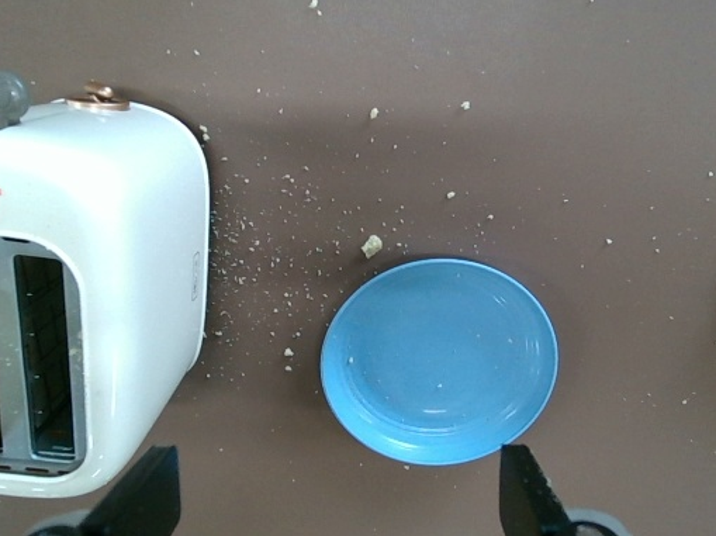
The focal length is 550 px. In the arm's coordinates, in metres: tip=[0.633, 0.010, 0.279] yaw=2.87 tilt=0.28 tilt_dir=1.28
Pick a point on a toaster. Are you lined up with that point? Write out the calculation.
Toaster: pixel (79, 203)
Spot straight below the gripper: (363, 200)
Offset right in the picture ≈ -0.135 m
Offset up in the picture ≈ 0.045 m
Picture right, in the arm's axes = (cos(yaw), sin(yaw)) = (cos(2.87), sin(2.87)) = (-0.963, 0.268)
Picture up, in the arm's axes = (-sin(yaw), cos(yaw)) = (-0.268, -0.963)
Move = offset right × picture right + offset up × picture up = -0.135 × (-0.963, 0.268) + 0.045 × (-0.268, -0.963) = (0.118, -0.080) m
Goal = tip + move = (0.633, 0.010) + (0.118, -0.080) = (0.751, -0.070) m
Length of the move = √(0.118² + (-0.080)²) = 0.143 m
Lined up (within 0.02 m)? 0.143 ≥ 0.02, so no
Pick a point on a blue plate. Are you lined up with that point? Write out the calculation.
Blue plate: pixel (442, 353)
Spot straight below the gripper: (363, 200)
Offset right in the picture ≈ 0.066 m
Offset up in the picture ≈ -0.136 m
Picture right, in the arm's axes = (cos(yaw), sin(yaw)) = (cos(2.87), sin(2.87)) = (-0.963, 0.268)
Picture up, in the arm's axes = (-sin(yaw), cos(yaw)) = (-0.268, -0.963)
Move = offset right × picture right + offset up × picture up = 0.066 × (-0.963, 0.268) + (-0.136) × (-0.268, -0.963) = (-0.027, 0.149) m
Goal = tip + move = (0.633, 0.010) + (-0.027, 0.149) = (0.606, 0.159) m
Length of the move = √((-0.027)² + 0.149²) = 0.151 m
Lined up (within 0.02 m)? 0.151 ≥ 0.02, so no
